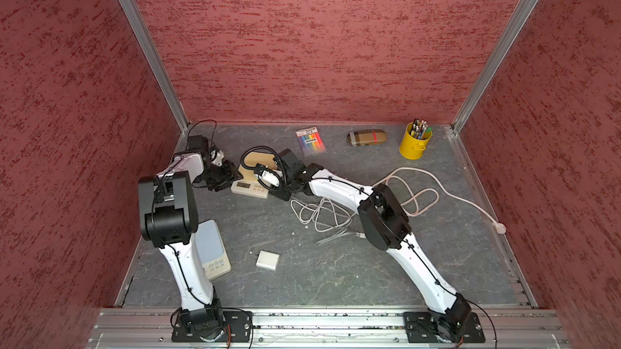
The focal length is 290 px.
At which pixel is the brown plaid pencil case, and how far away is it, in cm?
(355, 138), 114.7 cm
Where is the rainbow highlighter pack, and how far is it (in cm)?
(311, 140), 115.1 cm
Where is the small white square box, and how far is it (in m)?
(267, 259), 0.854 m
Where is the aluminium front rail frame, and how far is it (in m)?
(278, 329), 0.765 m
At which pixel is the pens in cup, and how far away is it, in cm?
(420, 127), 98.6 cm
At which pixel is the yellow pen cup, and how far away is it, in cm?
(412, 147), 107.1 cm
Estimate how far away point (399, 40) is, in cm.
96.2
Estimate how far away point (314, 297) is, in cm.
80.2
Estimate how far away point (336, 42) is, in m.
0.965
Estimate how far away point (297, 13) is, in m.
0.890
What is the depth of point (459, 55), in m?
1.014
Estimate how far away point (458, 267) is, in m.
0.865
